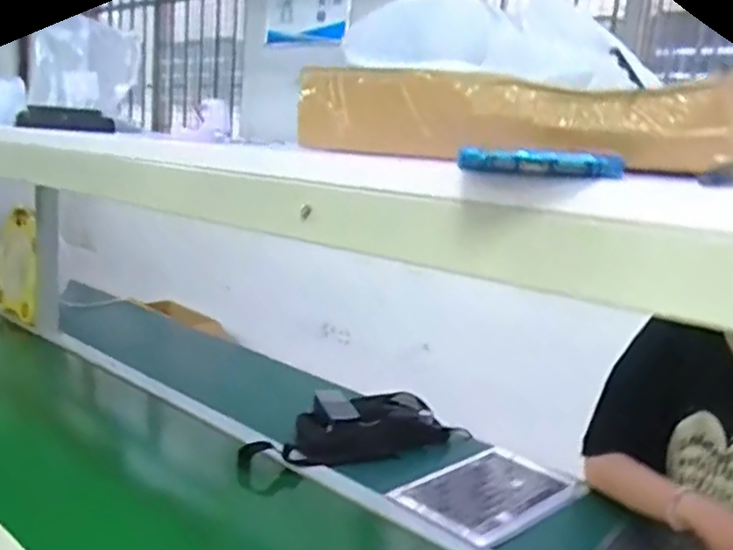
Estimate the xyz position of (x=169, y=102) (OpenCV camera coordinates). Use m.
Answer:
(-0.751, -0.656, 2.625)

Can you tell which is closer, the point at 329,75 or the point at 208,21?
the point at 329,75

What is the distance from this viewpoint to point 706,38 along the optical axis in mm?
1771

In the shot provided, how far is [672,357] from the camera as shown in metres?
1.120

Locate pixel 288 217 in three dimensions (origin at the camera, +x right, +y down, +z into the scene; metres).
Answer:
(-0.052, -0.038, 0.461)

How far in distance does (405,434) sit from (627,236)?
943 mm

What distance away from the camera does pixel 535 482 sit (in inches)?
42.91

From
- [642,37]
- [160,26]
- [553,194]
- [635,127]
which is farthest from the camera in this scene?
[160,26]

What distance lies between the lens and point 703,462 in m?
1.070

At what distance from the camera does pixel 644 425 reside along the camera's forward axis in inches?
45.11

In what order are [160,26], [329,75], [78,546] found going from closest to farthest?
[329,75], [78,546], [160,26]

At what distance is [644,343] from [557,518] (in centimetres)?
30.7

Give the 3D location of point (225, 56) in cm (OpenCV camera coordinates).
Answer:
(-49.3, -76.3, 241.8)

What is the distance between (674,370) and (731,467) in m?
0.156

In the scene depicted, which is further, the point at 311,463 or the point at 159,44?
the point at 159,44

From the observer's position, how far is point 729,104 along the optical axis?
0.448 m

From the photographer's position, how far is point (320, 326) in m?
2.932

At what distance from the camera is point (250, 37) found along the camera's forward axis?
2307mm

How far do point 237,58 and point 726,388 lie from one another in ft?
6.104

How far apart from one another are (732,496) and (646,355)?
23.1 centimetres

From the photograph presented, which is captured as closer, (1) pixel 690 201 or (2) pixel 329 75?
(1) pixel 690 201

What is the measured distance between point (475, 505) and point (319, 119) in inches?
27.16

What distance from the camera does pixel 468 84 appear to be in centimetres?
51.8
